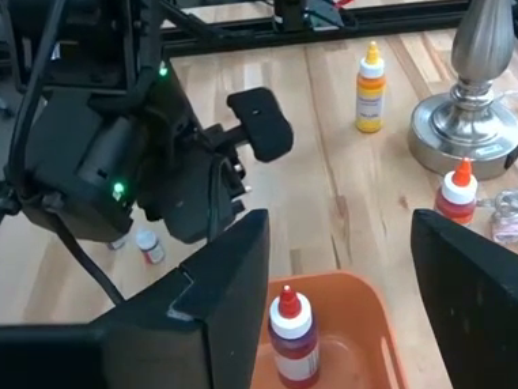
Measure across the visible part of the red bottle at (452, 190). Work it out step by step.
True span ≈ 2.9 cm
Opposite edges: (439, 189), (476, 192)
Span in the image = √((476 − 439)² + (192 − 189)²) = 37 px
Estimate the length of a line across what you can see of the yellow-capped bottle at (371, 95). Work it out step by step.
True span ≈ 11.3 cm
Opposite edges: (371, 42), (371, 132)
Span in the image = 132 − 42 = 90 px
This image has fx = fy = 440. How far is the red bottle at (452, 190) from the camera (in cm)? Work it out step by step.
Distance = focal length × true span / span in the image = 440 × 2.9 / 37 = 34.5 cm
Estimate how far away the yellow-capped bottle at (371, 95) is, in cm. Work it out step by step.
Distance = focal length × true span / span in the image = 440 × 11.3 / 90 = 55.2 cm
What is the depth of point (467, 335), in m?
0.083
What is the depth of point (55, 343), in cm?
3.5
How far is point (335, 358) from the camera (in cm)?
35.7
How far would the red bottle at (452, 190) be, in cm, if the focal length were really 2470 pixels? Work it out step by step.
Distance = focal length × true span / span in the image = 2470 × 2.9 / 37 = 193.6 cm
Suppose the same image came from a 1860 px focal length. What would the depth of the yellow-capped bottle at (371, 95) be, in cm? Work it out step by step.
Distance = focal length × true span / span in the image = 1860 × 11.3 / 90 = 233.5 cm
